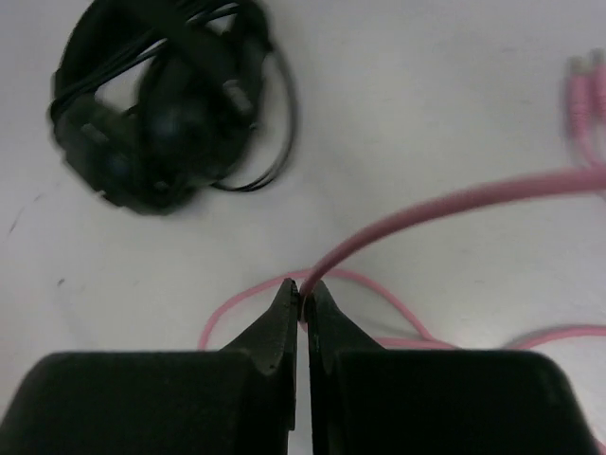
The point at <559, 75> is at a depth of 202 millimeters.
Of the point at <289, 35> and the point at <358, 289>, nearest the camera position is the point at <358, 289>.
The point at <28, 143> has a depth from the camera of 317 millimeters.
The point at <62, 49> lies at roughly 328 millimeters from the camera.
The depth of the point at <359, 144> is 228 millimeters.
